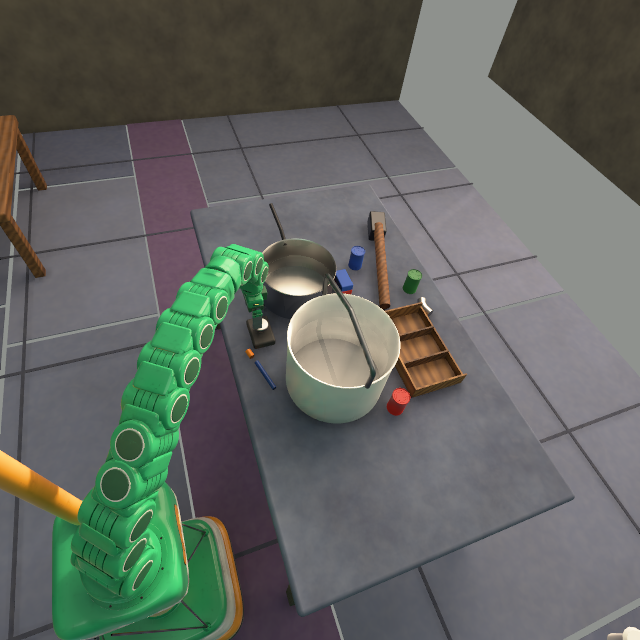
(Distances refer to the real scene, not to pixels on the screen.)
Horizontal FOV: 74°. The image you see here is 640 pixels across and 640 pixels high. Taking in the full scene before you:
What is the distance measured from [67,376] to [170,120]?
8.483 ft

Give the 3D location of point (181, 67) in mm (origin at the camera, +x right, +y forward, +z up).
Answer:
(-1141, 3469, 2081)

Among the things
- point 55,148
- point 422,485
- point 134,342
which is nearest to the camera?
point 422,485

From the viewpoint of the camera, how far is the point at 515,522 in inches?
48.43

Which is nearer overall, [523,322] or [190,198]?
[523,322]

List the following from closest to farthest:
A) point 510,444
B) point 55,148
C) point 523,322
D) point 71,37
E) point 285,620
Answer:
point 510,444
point 285,620
point 523,322
point 71,37
point 55,148

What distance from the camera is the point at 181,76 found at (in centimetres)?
352.2

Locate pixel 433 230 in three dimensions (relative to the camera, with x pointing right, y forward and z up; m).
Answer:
(0.867, 3.215, 0.684)

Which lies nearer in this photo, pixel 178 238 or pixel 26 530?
pixel 26 530

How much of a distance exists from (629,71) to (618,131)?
1.503ft

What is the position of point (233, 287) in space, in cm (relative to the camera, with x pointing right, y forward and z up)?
(-21.0, 102.0, 7.9)

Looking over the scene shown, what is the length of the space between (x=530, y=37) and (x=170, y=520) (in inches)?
209.81

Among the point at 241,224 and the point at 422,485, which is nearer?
the point at 422,485

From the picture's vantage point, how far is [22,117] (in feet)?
11.033

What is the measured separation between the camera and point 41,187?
3058 millimetres

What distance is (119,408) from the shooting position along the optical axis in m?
2.160

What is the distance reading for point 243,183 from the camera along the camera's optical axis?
334.0 cm

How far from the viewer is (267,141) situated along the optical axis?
3720 millimetres

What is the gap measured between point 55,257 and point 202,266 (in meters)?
0.933

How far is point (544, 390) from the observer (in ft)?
8.071

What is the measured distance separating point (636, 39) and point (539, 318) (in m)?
2.590

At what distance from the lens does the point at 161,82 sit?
3506 millimetres

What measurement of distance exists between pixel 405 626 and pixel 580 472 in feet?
3.923
